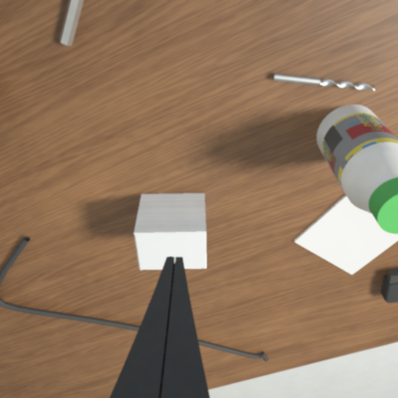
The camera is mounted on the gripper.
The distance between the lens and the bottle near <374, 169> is 207 millimetres.
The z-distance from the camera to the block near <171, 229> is 269 millimetres.
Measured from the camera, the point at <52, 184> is 301 millimetres away.
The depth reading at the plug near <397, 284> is 358 millimetres.
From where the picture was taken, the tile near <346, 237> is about 334 millimetres away.
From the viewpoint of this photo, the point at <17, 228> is 327 millimetres away.
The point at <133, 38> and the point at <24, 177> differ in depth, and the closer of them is the point at <133, 38>.
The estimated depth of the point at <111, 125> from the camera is 271 millimetres.
